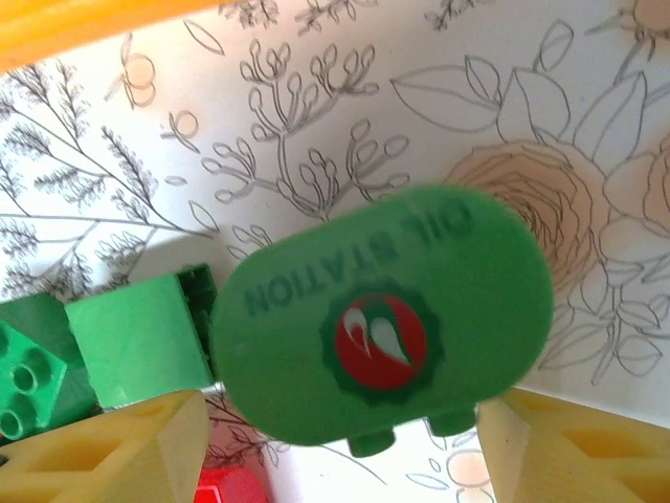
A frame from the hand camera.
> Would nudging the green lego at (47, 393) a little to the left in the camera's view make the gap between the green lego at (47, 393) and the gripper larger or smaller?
larger
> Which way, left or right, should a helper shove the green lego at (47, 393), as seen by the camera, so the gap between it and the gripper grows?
left
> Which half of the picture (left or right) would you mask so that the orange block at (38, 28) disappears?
left
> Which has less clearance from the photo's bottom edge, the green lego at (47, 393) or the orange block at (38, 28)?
the green lego
